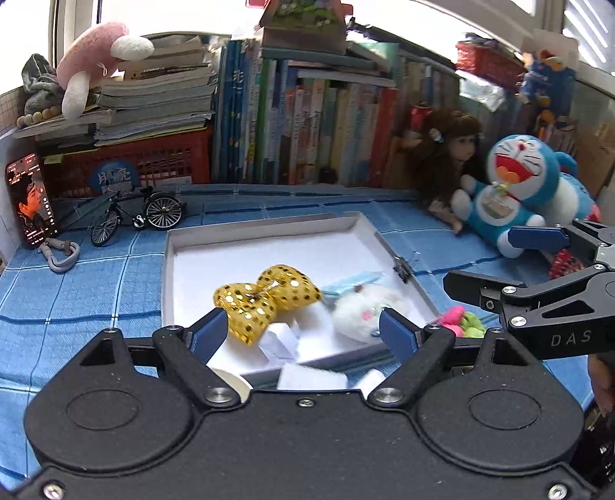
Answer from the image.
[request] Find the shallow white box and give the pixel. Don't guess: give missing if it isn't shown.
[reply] [265, 231]
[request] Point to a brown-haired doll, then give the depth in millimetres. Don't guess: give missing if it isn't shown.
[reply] [454, 158], 516mm
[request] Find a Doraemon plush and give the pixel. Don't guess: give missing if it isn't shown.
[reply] [527, 192]
